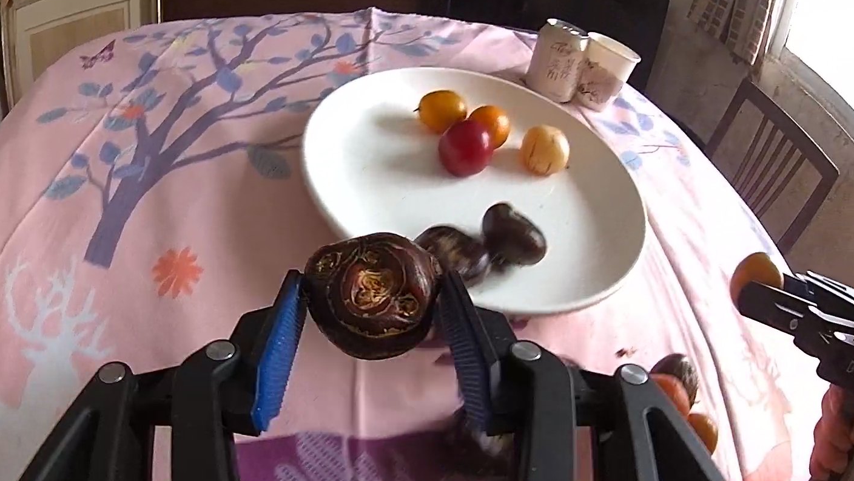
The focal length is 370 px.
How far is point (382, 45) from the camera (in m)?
0.443
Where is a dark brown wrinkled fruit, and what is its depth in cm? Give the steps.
Location: (374, 296)
Edges: (309, 311), (439, 284)
Size in pixels = √((439 - 309)² + (311 - 284)²) = 133 px
Actual size ≈ 4.1 cm
Depth = focal length · actual size / size in pixels = 370 · 4.1 / 133 = 11.4 cm
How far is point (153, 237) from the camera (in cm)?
20.6
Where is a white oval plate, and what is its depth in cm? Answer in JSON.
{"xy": [377, 178], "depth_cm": 26.0}
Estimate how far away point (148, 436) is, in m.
0.060
